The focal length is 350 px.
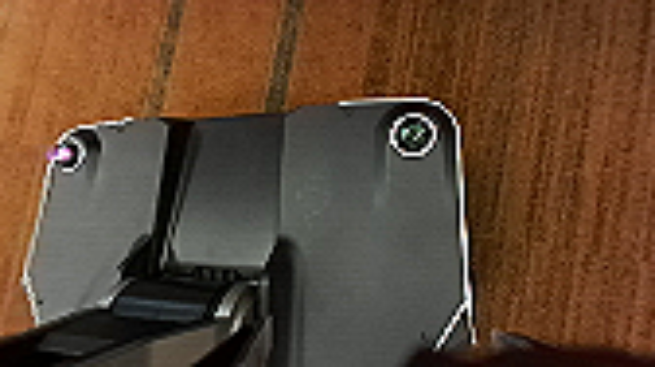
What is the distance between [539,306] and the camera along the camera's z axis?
624mm

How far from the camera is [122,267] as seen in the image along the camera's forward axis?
1.588ft

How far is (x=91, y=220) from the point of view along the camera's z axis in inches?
20.86

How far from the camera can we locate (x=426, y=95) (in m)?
0.711

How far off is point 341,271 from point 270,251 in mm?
106

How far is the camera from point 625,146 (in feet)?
2.016

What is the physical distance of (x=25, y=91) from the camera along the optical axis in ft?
3.382

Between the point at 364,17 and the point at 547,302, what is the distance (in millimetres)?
662

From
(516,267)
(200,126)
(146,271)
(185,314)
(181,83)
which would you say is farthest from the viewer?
(181,83)

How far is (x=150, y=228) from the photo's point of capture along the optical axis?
50.0 cm

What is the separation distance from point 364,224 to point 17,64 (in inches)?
47.79

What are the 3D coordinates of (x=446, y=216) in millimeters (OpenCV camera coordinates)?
(138, 39, 406)

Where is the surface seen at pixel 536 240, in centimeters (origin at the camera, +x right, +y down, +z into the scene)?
(37.9, 10.3, 63.7)

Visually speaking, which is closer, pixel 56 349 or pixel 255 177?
pixel 56 349

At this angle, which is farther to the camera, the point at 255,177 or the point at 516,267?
the point at 516,267

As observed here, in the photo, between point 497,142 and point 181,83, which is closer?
point 497,142

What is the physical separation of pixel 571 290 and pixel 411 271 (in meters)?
0.400

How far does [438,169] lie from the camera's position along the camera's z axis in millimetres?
417

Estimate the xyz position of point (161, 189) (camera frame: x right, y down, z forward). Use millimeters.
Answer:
(-241, 9, 516)

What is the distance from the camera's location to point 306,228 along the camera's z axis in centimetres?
44.4

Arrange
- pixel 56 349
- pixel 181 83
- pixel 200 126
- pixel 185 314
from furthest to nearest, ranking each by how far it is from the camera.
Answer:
pixel 181 83
pixel 200 126
pixel 185 314
pixel 56 349

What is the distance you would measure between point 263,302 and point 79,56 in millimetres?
979

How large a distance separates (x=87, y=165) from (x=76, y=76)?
596 millimetres
